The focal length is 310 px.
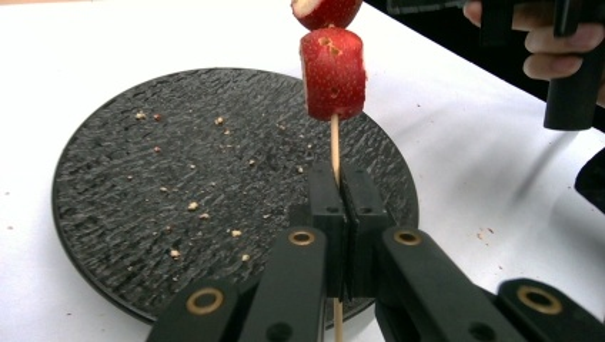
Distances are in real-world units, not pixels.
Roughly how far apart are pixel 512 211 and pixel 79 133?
12.04 inches

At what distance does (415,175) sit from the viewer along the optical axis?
24.8cm

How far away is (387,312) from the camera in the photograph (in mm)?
72

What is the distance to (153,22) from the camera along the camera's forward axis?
32.6 cm

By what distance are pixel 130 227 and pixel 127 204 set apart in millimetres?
15

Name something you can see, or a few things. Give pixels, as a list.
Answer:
- skewer [336, 147]

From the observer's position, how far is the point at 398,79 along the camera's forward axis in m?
0.358

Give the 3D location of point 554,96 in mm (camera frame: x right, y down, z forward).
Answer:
(181, -54, 221)

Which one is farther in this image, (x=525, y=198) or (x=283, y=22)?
(x=283, y=22)

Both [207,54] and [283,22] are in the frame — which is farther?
[283,22]

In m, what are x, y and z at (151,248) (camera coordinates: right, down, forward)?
(-0.072, 0.037, 0.147)

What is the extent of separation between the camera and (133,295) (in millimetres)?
125

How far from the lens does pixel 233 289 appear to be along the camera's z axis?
0.060 meters

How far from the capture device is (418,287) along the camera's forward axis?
56 millimetres

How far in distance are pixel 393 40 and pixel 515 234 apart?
0.314 m

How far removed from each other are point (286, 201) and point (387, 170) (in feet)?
0.249

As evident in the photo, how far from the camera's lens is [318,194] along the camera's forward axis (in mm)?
88

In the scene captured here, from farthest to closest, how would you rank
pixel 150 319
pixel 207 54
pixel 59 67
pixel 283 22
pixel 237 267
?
pixel 283 22
pixel 207 54
pixel 59 67
pixel 237 267
pixel 150 319
